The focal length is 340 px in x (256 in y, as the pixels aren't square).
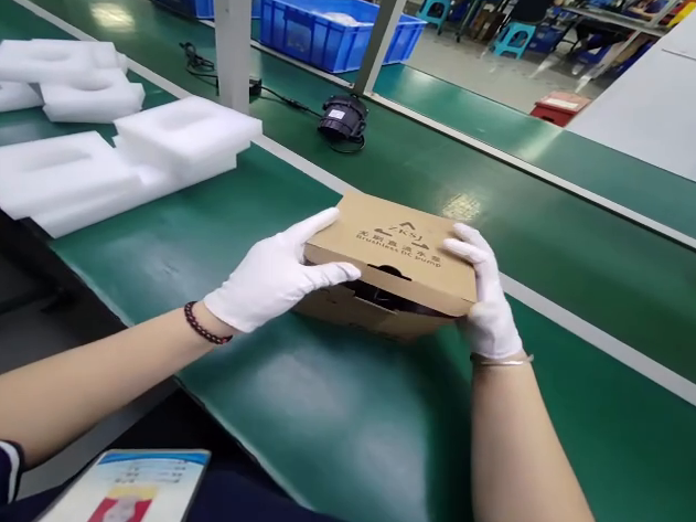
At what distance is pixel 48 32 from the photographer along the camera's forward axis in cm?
78.8

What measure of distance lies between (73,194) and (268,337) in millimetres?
343

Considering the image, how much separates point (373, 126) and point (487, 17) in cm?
456.8

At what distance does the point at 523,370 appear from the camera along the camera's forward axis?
1.170ft

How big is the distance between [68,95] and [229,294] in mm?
619

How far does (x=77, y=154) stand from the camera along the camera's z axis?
1.376 ft

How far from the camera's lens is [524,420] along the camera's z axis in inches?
13.47

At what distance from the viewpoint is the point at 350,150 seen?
2.309ft

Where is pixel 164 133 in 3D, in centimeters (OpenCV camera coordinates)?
(-25.2, -22.9, 42.6)

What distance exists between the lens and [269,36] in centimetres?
91.8

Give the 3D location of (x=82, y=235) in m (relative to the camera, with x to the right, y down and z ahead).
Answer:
(-0.362, -0.046, 0.452)

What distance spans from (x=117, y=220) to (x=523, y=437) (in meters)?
0.57

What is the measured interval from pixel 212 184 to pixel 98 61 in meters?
0.43

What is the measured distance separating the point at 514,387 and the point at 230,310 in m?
0.27

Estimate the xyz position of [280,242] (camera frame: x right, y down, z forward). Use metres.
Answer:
(-0.056, -0.021, 0.283)

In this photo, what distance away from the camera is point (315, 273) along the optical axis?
0.29 metres

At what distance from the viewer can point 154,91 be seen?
66.8 centimetres

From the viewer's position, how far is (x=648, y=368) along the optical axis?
514mm
